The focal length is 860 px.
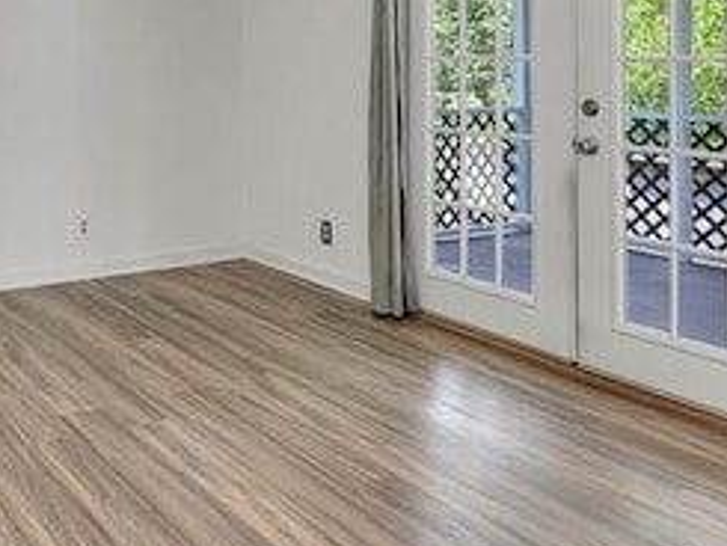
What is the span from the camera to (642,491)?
294 cm

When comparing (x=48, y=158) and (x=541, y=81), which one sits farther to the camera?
(x=48, y=158)

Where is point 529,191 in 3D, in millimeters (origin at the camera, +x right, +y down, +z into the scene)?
(678, -376, 4017)

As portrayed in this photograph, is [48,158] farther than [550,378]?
Yes

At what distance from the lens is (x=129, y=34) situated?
483 cm

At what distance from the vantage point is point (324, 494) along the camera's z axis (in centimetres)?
270

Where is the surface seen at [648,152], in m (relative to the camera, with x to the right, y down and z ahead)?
(1.02, -0.48, 3.56)

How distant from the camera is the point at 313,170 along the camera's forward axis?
5.03 m

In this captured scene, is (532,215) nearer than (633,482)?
No

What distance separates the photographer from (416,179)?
4418 millimetres

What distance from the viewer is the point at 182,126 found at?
5193 millimetres

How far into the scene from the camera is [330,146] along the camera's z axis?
4.90 meters

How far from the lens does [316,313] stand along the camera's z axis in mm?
4517

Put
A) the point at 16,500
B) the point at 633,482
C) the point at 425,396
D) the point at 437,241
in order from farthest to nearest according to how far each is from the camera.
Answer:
the point at 437,241
the point at 425,396
the point at 633,482
the point at 16,500

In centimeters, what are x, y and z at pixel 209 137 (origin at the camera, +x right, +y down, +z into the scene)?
(-97, -85, 533)

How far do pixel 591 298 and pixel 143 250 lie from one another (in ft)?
8.39

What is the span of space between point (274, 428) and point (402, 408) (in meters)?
0.52

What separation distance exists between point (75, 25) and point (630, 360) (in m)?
3.20

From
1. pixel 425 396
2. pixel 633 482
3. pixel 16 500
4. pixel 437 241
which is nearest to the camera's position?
pixel 16 500

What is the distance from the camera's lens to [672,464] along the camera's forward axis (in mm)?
3142

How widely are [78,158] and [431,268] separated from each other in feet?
6.69

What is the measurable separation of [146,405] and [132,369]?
0.38 m

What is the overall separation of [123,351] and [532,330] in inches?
69.4
